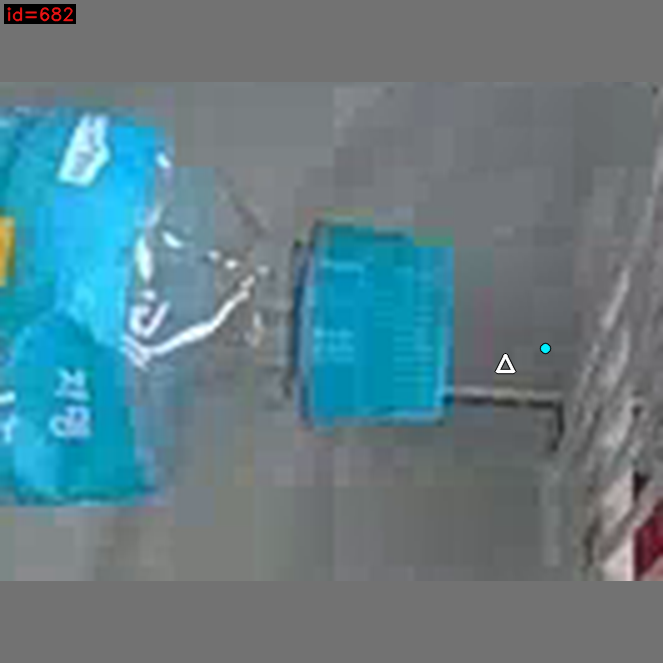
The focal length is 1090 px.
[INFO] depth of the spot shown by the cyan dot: 41.8cm
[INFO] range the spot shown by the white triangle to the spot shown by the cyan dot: 2.3cm
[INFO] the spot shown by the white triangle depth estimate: 43.7cm
